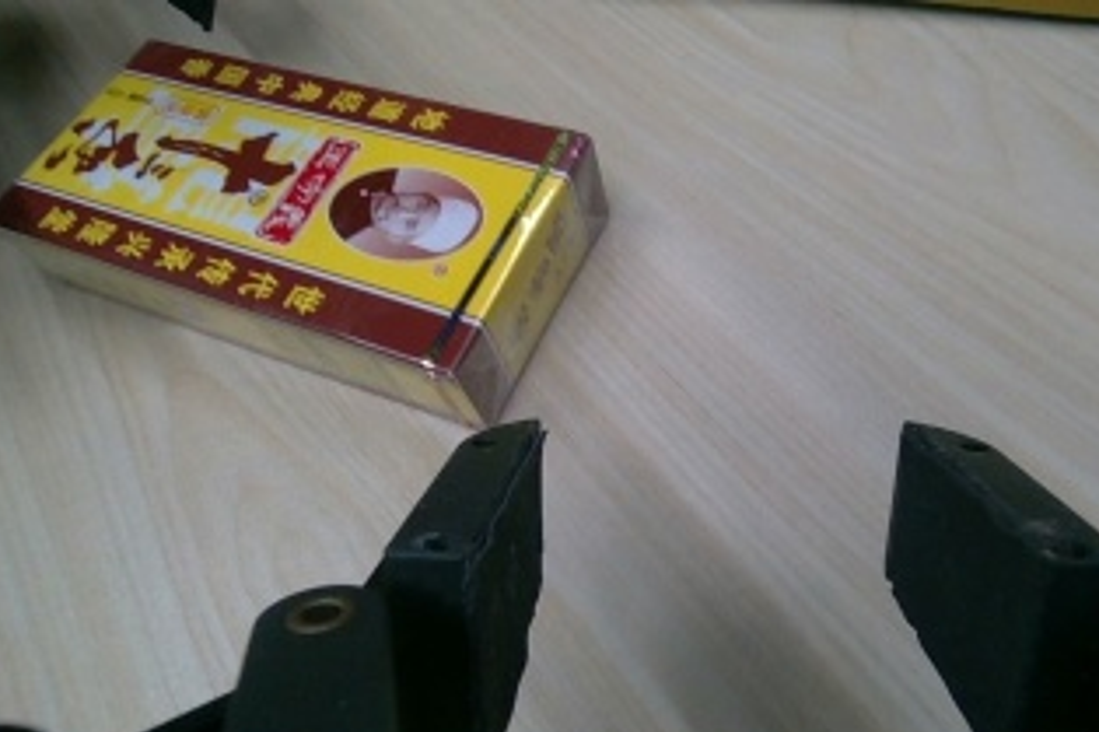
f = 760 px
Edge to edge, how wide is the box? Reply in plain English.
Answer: roughly 62mm
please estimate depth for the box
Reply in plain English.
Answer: Around 152mm.
